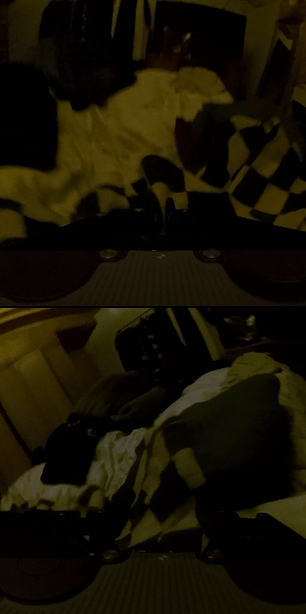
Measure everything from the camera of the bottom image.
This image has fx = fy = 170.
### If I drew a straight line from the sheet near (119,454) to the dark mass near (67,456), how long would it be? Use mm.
approximately 188 mm

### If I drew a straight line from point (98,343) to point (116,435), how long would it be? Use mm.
approximately 2593 mm

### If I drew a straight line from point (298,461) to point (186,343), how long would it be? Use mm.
approximately 1867 mm

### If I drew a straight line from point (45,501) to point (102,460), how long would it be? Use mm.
approximately 240 mm

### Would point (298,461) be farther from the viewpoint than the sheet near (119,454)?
no

